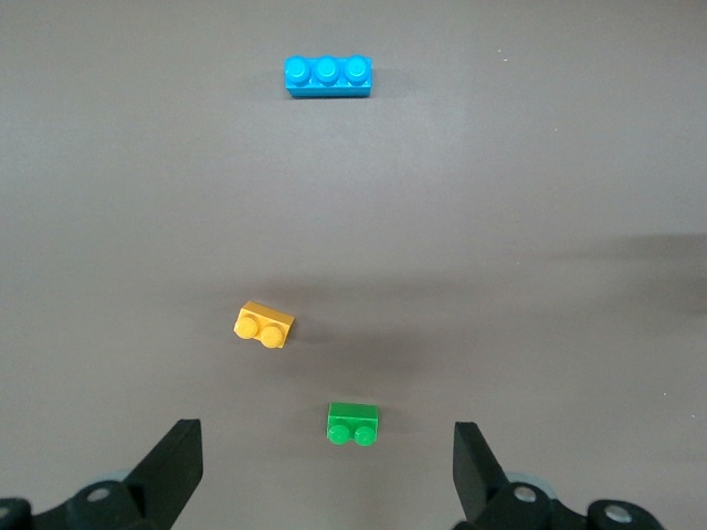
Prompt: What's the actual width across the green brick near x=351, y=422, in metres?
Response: around 0.062m

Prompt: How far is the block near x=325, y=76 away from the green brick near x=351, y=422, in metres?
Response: around 0.403m

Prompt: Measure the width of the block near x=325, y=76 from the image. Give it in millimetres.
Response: around 45mm

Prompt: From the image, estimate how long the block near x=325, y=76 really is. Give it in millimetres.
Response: around 92mm

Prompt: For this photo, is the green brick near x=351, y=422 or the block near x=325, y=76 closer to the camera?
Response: the block

